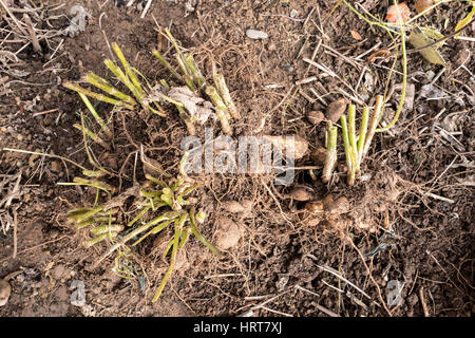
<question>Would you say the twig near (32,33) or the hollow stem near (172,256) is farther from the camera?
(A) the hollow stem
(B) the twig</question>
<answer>(B) the twig</answer>
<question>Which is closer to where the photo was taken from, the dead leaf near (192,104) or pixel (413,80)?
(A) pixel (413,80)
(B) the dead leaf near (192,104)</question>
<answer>(B) the dead leaf near (192,104)</answer>
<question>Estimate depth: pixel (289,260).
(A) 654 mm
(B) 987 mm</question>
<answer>(A) 654 mm</answer>
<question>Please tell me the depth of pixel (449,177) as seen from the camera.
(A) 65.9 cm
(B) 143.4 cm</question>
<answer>(A) 65.9 cm</answer>
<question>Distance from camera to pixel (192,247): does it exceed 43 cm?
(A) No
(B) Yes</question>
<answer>(B) Yes</answer>
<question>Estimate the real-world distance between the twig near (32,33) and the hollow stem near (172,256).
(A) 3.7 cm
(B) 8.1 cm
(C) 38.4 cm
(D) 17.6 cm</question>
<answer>(C) 38.4 cm</answer>
